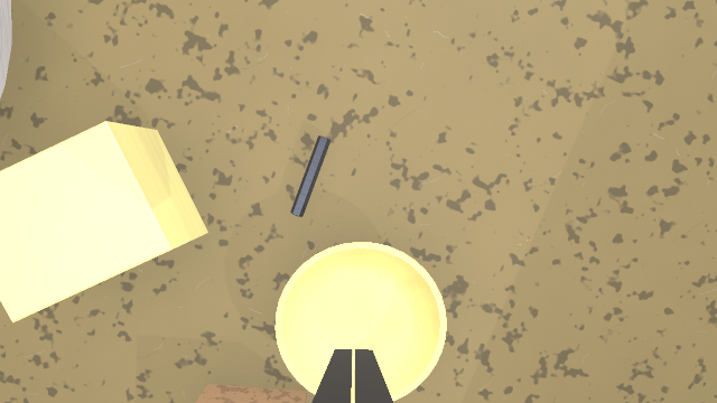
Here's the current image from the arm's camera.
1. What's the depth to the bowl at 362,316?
19.7 centimetres
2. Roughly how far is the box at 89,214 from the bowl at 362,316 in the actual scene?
12.6 centimetres
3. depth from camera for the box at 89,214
15.4 centimetres
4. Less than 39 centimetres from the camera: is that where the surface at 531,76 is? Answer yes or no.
Yes
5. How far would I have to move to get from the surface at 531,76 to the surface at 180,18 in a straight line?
16.9 centimetres
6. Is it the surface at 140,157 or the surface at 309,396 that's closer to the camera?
The surface at 140,157
